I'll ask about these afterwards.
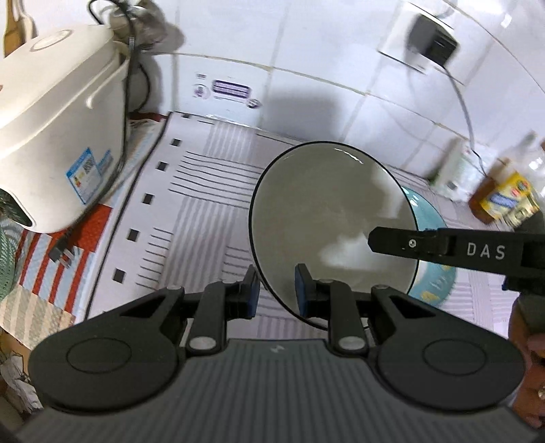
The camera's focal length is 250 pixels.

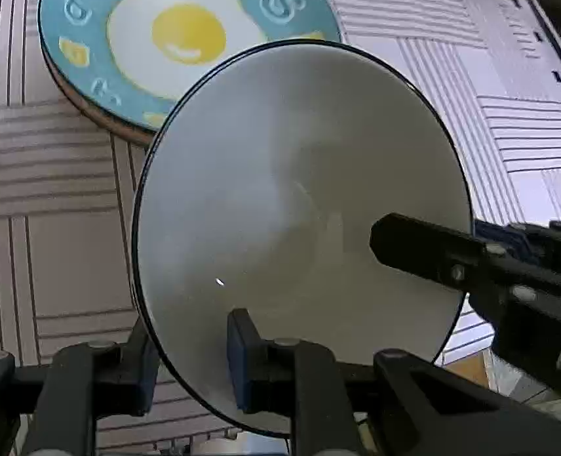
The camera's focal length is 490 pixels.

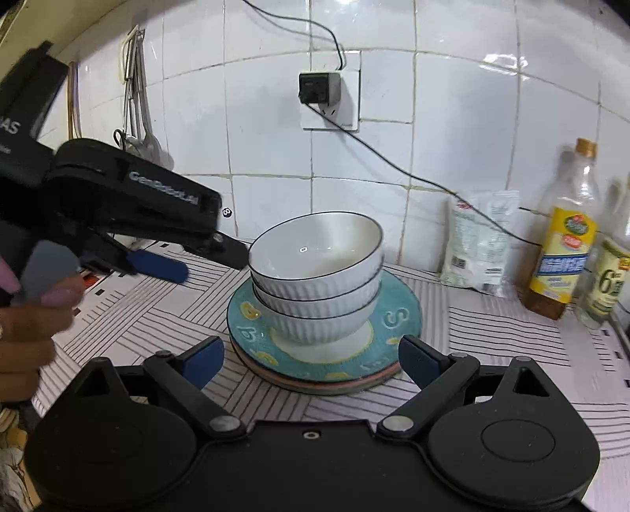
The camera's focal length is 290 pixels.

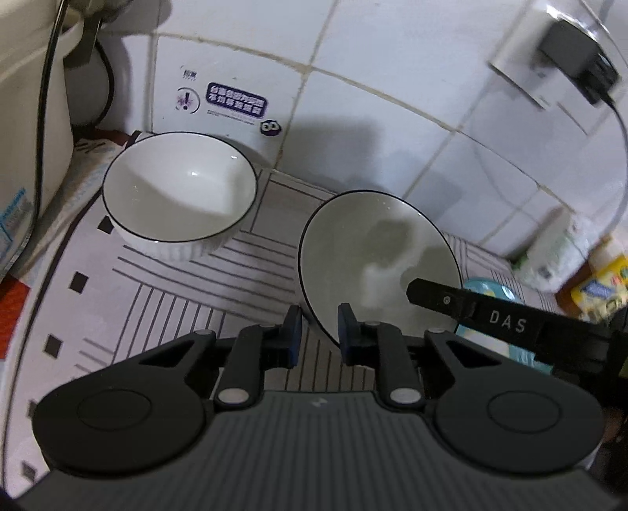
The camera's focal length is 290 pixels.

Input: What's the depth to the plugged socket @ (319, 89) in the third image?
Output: About 301 mm from the camera.
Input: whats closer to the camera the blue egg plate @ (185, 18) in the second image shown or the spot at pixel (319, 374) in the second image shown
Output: It looks like the spot at pixel (319, 374) in the second image shown is nearer.
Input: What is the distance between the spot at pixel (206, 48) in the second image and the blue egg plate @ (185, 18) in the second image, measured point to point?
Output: Approximately 30 mm.
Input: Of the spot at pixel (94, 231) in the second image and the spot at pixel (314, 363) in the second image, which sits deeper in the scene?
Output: The spot at pixel (94, 231) in the second image is further.
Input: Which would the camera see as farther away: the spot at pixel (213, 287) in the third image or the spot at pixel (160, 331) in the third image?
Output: The spot at pixel (213, 287) in the third image is deeper.
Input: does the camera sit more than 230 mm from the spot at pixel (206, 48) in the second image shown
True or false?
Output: True.
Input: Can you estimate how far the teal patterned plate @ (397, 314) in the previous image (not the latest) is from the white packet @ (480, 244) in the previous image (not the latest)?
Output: That's roughly 167 mm.
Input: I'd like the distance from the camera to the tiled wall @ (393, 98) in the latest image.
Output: Maybe 237 mm.
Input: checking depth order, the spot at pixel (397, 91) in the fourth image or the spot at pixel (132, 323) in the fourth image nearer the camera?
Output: Should be the spot at pixel (132, 323) in the fourth image.
